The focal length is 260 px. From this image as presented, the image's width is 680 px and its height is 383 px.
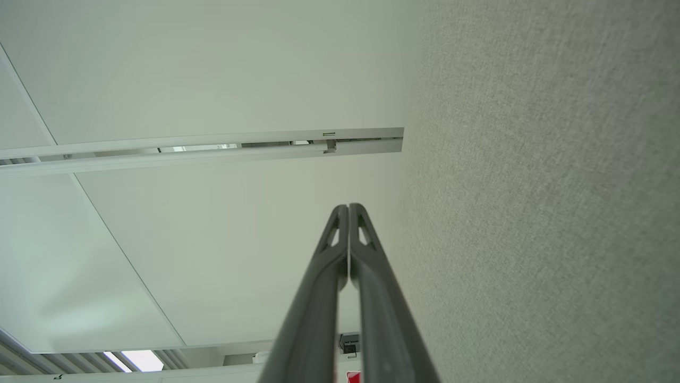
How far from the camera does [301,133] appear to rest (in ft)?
2.24

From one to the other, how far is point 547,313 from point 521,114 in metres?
0.12

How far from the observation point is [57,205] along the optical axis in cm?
70.8

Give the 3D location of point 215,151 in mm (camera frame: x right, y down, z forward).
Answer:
(-320, -103, 679)

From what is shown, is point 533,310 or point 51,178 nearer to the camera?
point 533,310

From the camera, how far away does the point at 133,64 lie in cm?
57.8

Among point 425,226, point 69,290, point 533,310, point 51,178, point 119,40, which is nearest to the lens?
point 533,310

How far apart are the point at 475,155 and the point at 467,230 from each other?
0.07 metres

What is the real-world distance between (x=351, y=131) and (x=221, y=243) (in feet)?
1.73

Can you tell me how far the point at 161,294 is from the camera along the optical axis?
89.7 centimetres

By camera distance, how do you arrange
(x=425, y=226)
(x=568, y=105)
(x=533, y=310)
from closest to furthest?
(x=568, y=105) < (x=533, y=310) < (x=425, y=226)

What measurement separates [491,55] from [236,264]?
0.87 metres

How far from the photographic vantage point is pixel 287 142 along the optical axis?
698mm

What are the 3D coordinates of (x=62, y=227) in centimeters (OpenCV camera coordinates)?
(-80.5, 10.6, 73.5)

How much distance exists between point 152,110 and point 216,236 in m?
0.39

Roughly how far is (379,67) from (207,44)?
1.286ft

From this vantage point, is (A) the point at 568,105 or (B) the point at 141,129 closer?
(A) the point at 568,105

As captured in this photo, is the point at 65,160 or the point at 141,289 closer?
the point at 65,160

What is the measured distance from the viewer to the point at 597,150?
0.12 m

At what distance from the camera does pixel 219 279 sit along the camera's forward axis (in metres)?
0.88

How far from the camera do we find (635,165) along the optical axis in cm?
10.7

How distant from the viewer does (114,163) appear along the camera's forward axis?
2.150ft

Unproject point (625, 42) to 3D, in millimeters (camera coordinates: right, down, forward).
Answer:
(124, -64, 106)
